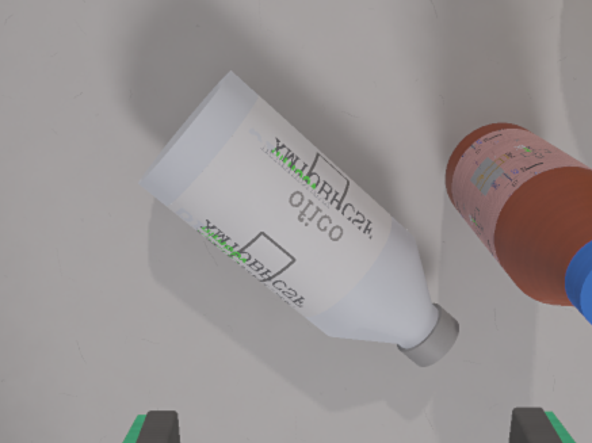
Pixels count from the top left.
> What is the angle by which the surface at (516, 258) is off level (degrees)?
66°
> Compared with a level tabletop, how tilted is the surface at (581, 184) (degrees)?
66°
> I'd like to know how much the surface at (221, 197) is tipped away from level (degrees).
9°
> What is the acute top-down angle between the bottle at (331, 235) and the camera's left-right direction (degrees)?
42°
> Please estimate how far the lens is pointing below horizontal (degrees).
71°
